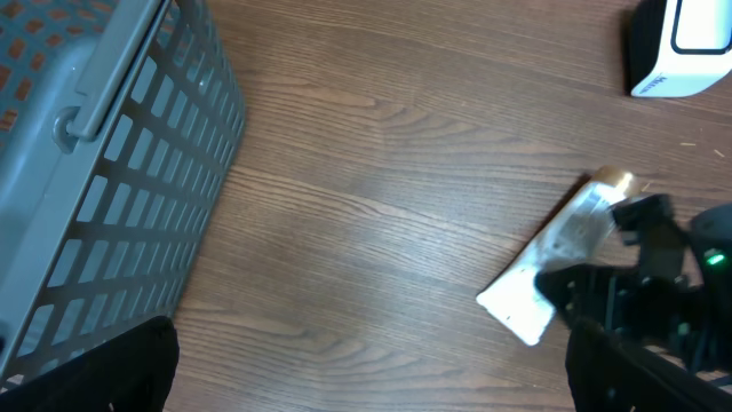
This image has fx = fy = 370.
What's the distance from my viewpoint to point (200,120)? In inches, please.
Estimated at 12.3 inches.

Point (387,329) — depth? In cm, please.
Approximately 42.4 centimetres.

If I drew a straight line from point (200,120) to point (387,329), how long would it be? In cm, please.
~29.0 centimetres

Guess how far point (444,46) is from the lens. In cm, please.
Depth: 47.3 centimetres.

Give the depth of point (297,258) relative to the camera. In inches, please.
About 17.0 inches.

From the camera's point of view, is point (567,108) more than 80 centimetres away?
No.

